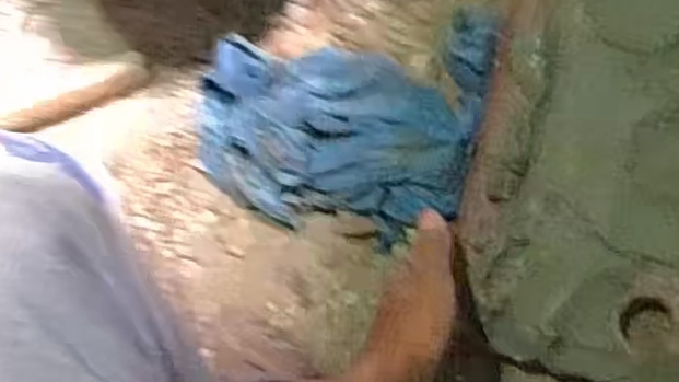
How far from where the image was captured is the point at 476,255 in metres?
0.61

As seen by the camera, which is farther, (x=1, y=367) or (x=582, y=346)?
(x=582, y=346)

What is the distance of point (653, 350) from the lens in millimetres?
605

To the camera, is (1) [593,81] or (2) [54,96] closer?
(1) [593,81]

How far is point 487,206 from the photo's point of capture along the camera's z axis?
24.38 inches

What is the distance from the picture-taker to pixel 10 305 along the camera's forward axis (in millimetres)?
320

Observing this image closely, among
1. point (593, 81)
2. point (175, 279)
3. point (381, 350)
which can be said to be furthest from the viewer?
point (175, 279)

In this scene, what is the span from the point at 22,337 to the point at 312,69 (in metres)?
0.36

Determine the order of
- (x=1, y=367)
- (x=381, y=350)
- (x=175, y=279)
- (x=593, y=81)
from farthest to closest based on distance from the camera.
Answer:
(x=175, y=279)
(x=593, y=81)
(x=381, y=350)
(x=1, y=367)

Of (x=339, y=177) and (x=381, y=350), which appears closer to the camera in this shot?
(x=381, y=350)

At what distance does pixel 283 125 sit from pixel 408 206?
11.8 cm

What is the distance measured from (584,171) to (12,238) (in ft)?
1.41

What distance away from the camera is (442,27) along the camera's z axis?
2.153 ft

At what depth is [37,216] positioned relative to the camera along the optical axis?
327 millimetres

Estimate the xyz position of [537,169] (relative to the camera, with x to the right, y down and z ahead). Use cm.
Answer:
(15.4, -1.7, 61.4)

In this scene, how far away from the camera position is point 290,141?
630mm

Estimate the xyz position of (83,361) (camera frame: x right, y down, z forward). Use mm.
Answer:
(-111, 74, 346)

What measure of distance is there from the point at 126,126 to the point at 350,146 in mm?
198

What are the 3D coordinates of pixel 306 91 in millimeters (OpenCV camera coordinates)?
(-26, -80, 635)

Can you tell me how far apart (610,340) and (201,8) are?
419 millimetres

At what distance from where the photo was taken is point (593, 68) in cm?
60.6

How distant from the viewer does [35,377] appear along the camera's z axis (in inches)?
13.12

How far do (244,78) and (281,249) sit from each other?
0.14 meters
